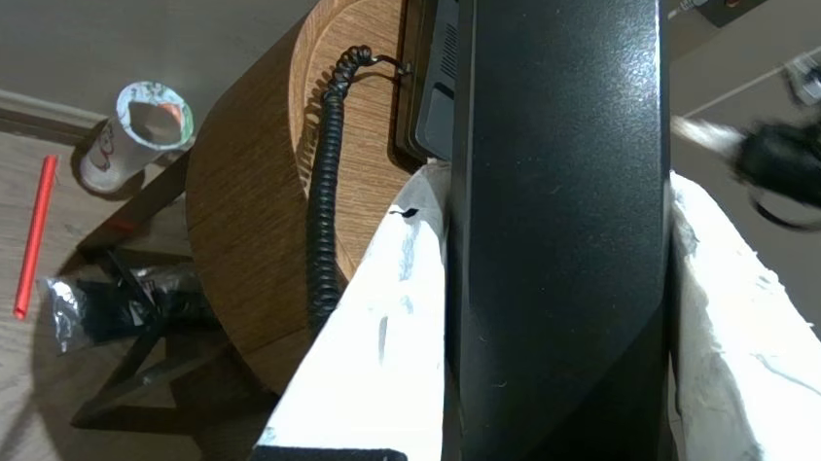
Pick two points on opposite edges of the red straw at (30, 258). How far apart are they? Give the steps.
Physical span ~ 23.3 cm
Endpoints: (18, 319), (51, 154)
Span in pixels = sqrt((51 - 18)**2 + (319 - 154)**2) = 168 px
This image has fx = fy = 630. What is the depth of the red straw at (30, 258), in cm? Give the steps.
Depth = focal length * physical span / span in pixels = 630 * 23.3 / 168 = 87.4 cm
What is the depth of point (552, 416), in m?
0.089
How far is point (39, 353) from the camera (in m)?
0.787
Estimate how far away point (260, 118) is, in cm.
44.4
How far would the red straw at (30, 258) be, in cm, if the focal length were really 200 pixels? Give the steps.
Depth = focal length * physical span / span in pixels = 200 * 23.3 / 168 = 27.7 cm
